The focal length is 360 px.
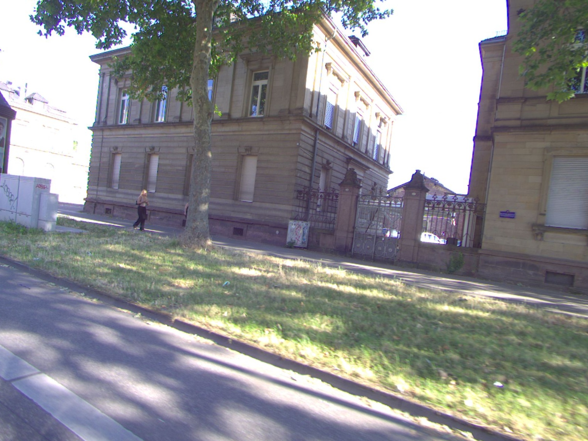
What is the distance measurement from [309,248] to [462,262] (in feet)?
19.1

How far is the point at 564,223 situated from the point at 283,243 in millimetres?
9812

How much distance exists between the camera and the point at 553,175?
11.1 m

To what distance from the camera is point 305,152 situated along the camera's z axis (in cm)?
1603

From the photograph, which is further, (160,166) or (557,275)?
(160,166)

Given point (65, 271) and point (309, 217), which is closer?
point (65, 271)

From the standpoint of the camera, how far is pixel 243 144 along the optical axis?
17129 mm

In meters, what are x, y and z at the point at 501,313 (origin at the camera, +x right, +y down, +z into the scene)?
(3.83, 1.65, 6.68)

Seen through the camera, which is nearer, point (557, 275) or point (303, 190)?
point (557, 275)

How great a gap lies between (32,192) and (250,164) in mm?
8676

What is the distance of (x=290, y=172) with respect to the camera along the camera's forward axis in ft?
51.6

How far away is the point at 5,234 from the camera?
33.0 feet

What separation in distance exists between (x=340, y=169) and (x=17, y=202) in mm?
13914

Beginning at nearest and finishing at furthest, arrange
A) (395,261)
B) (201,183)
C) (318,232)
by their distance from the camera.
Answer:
(201,183), (395,261), (318,232)

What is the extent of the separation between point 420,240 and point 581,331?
7.12m

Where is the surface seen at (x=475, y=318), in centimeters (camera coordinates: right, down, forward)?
(307, 160, 612)

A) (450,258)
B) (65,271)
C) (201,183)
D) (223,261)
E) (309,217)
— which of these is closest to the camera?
(65,271)

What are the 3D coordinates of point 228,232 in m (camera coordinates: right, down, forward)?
(-3.12, 0.55, 17.23)

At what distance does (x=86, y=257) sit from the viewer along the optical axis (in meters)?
7.85

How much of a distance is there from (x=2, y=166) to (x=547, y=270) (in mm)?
19839

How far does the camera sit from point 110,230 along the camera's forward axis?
13684 millimetres

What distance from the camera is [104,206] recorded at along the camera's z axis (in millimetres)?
22482

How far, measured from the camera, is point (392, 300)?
6744mm
